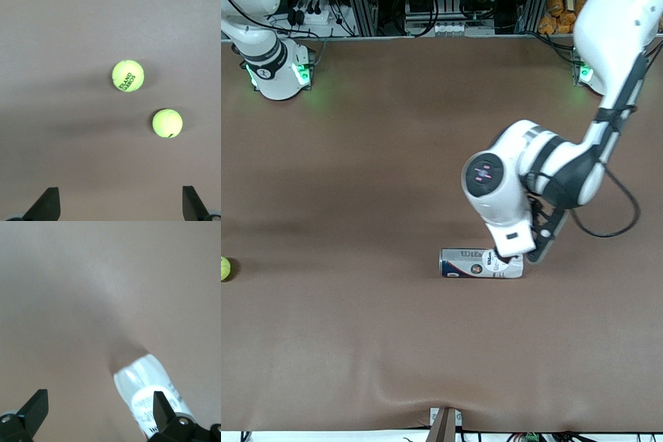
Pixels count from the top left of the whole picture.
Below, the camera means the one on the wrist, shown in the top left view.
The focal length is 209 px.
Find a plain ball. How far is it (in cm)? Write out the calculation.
Pixel: (167, 122)
Endpoints: (152, 123), (183, 123)
Size in the image = 183 − 152 = 31 px
Physical size ≈ 6.9 cm
Depth = focal length × physical size ÷ size in the image = 209 × 6.9 ÷ 31 = 46.5 cm
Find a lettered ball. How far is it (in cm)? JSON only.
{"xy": [128, 75], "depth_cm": 42.8}
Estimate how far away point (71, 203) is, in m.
0.587
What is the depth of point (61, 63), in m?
0.479
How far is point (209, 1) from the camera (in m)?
0.443
